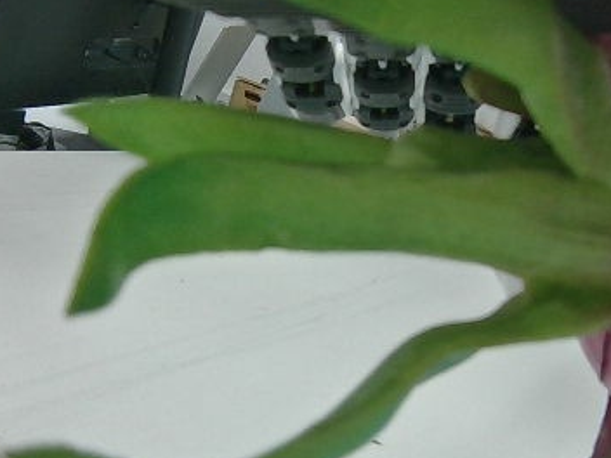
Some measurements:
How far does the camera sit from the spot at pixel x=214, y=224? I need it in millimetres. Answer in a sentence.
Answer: The spot at pixel x=214, y=224 has a depth from the camera of 116 millimeters.
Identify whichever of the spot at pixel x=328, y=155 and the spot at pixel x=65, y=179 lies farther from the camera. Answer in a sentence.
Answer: For the spot at pixel x=328, y=155 versus the spot at pixel x=65, y=179, the deeper object is the spot at pixel x=65, y=179.
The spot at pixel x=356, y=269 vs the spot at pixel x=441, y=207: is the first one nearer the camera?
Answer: No
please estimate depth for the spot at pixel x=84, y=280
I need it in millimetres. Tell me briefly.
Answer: The depth of the spot at pixel x=84, y=280 is 125 millimeters.
